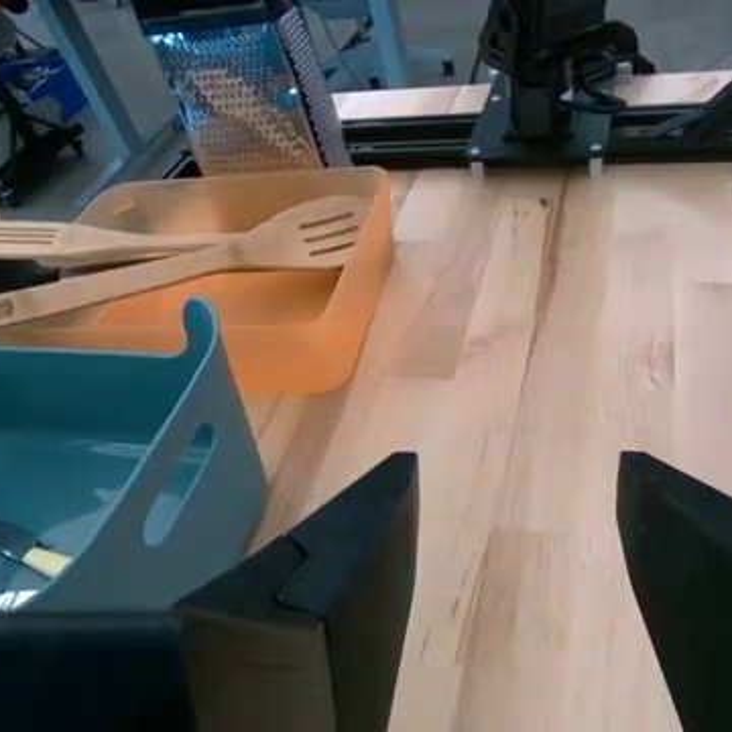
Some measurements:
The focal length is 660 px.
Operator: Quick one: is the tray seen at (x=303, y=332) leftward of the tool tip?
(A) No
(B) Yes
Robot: B
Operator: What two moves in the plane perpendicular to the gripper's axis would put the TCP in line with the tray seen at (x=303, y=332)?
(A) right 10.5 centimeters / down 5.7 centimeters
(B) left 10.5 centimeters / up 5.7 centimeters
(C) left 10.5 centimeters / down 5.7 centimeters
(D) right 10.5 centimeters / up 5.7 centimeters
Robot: C
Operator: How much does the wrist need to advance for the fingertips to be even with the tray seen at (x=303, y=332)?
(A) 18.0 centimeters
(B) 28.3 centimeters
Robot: B
